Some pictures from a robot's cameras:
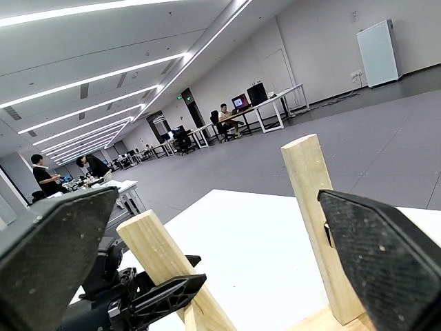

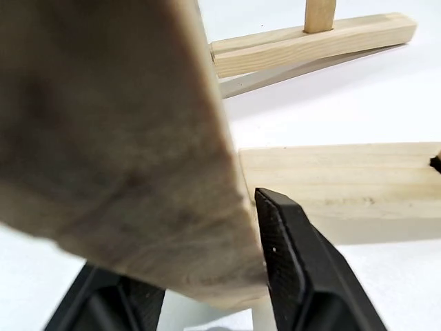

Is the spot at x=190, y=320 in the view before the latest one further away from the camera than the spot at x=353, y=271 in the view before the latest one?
yes
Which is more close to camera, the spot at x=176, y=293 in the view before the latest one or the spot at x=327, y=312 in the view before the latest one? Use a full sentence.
When the spot at x=176, y=293 in the view before the latest one and the spot at x=327, y=312 in the view before the latest one are compared by distance to the camera, the closer is the spot at x=176, y=293 in the view before the latest one.
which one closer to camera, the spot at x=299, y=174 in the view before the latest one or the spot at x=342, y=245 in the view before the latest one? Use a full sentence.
Of the spot at x=342, y=245 in the view before the latest one and the spot at x=299, y=174 in the view before the latest one, the one nearer the lens is the spot at x=342, y=245 in the view before the latest one.
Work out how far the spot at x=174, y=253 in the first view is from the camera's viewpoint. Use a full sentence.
The picture puts the spot at x=174, y=253 in the first view at a depth of 8.5 in.
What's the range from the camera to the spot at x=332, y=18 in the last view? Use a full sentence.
Measured from the camera, the spot at x=332, y=18 in the last view is 8.3 in away.
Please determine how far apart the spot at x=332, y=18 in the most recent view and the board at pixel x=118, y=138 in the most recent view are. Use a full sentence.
The actual distance between the spot at x=332, y=18 in the most recent view and the board at pixel x=118, y=138 in the most recent view is close to 10.5 in.
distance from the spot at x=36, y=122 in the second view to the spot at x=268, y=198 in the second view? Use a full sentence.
Between the spot at x=36, y=122 in the second view and the spot at x=268, y=198 in the second view, the distance is 2.5 in.
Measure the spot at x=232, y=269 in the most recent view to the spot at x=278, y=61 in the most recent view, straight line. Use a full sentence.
The distance separating the spot at x=232, y=269 in the most recent view and the spot at x=278, y=61 in the most recent view is roughly 8.6 in.
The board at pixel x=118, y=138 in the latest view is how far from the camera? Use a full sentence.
The depth of the board at pixel x=118, y=138 in the latest view is 1.6 in.
